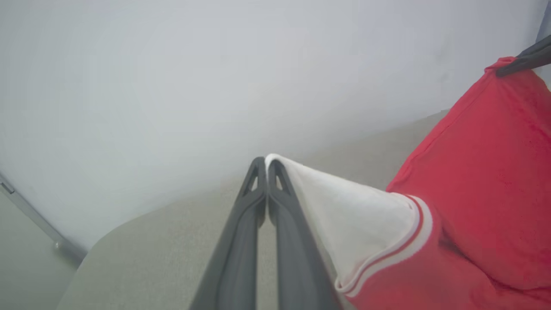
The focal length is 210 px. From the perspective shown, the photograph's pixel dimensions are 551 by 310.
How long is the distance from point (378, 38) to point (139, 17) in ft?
2.111

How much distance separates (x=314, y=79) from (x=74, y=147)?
2.359ft

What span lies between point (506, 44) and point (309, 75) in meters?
0.781

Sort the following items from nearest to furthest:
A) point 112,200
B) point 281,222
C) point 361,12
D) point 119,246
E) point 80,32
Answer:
1. point 281,222
2. point 119,246
3. point 80,32
4. point 361,12
5. point 112,200

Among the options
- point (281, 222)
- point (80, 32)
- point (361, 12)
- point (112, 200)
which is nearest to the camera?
point (281, 222)

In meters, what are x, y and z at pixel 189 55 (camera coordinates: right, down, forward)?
(-0.222, -0.238, 0.540)

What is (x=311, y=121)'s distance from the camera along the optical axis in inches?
27.28

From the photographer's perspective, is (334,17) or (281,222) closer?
(281,222)

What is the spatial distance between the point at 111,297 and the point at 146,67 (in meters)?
0.495

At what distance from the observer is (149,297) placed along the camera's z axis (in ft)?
0.966

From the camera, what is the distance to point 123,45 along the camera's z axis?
0.500 m

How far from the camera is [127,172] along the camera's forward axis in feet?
2.094

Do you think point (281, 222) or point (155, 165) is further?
point (155, 165)

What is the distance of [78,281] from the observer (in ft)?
1.182

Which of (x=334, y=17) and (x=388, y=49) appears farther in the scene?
(x=388, y=49)

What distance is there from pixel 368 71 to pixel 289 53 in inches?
10.35

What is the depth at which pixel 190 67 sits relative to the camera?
1.811 feet

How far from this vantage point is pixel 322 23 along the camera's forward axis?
576 mm

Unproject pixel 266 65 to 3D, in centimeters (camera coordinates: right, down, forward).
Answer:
(-2.7, -22.9, 59.0)

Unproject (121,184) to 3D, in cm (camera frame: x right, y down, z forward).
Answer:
(-48.6, 11.6, 65.1)

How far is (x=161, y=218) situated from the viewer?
1.506 feet

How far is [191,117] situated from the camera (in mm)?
608

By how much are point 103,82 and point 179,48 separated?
21.2 centimetres
